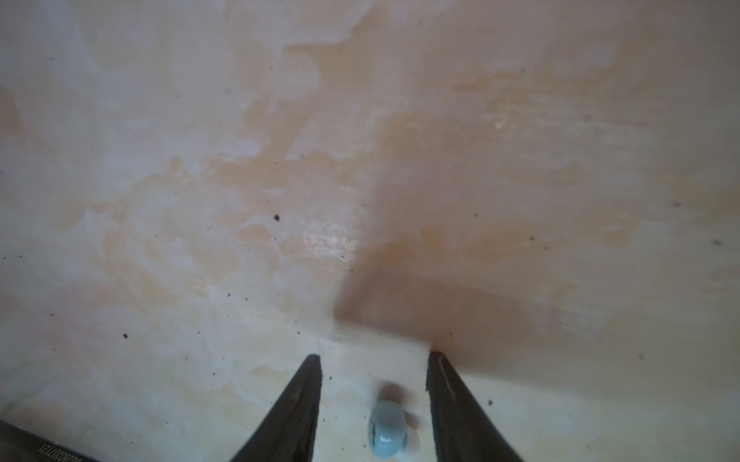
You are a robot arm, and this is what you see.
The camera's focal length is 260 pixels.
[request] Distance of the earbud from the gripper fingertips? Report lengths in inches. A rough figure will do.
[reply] 1
